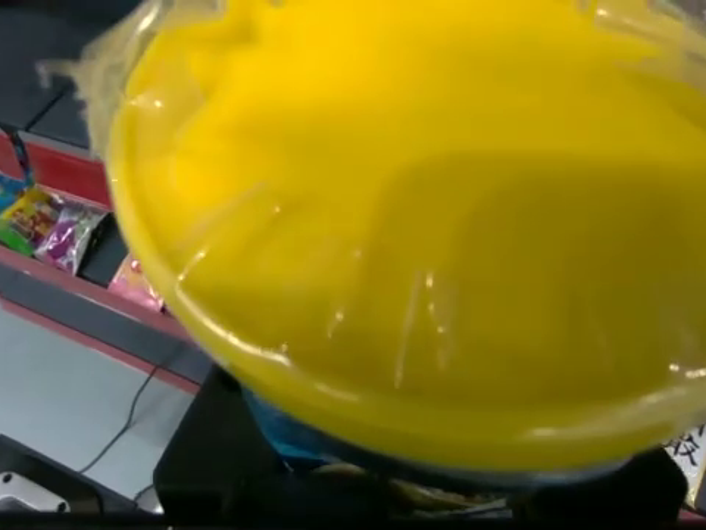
range to pixel <99, 258> (inches): 33.2
distance to pixel <43, 405> minus distance to pixel <50, 47> (inches): 32.3
camera range to pixel <40, 437> (inches): 48.8
estimated depth of pixel <61, 274> (inches): 33.3
pixel <16, 58> camera depth (inches): 17.7
estimated depth of pixel <105, 339> (inches): 47.6
distance between pixel <105, 339> and pixel <43, 405> (inches): 11.0
